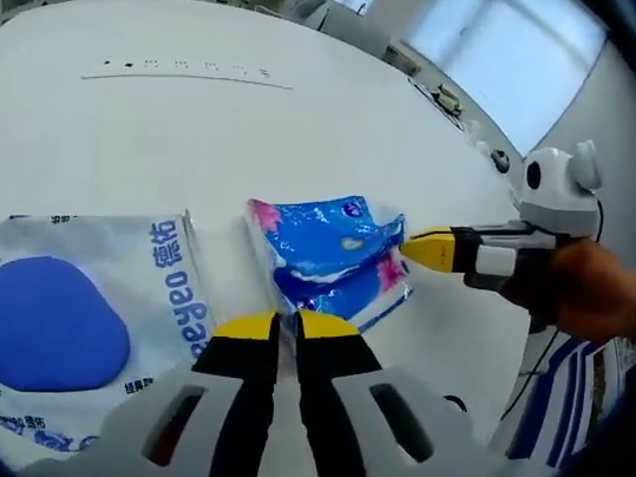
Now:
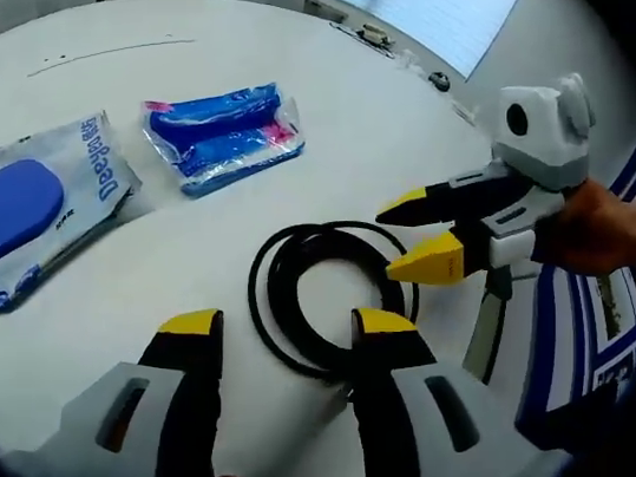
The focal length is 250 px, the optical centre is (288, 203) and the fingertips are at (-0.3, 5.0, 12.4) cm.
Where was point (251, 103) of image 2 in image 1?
[377, 241]
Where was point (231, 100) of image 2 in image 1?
[347, 217]
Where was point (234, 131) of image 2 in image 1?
[354, 275]
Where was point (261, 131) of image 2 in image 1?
[376, 272]
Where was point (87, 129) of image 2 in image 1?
[162, 240]
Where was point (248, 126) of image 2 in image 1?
[366, 266]
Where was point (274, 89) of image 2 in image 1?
[399, 221]
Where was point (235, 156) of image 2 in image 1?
[353, 312]
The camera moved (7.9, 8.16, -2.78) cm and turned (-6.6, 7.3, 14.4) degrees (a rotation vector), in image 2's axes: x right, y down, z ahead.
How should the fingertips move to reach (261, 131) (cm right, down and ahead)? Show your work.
In image 1: (376, 272)
Lens distortion: too large to triangulate
Estimated depth ≈ 22.2 cm
Right of the camera = (x − centre x) × depth ÷ focal length = (261 − 288) × 22.2 ÷ 250 = -2.4 cm
Down from the camera = (y − centre y) × depth ÷ focal length = (131 − 203) × 22.2 ÷ 250 = -6.4 cm
Offset = (right, down, depth) − fingertips = (-2.4, -6.4, 22.2) − (-0.3, 5.0, 12.4) = (-2.1, -11.4, 9.8) cm
Between the fingers? no
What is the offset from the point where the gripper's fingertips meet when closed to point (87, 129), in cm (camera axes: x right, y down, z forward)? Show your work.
In image 1: (162, 240)
Lens distortion: too large to triangulate
Estimated depth ≈ 14.2 cm
Right of the camera ≈ -15.6 cm
Down from the camera ≈ -5.7 cm
Offset = (right, down, depth) − fingertips = (-15.6, -5.7, 14.2) − (-0.3, 5.0, 12.4) = (-15.3, -10.7, 1.8) cm
Between the fingers? no
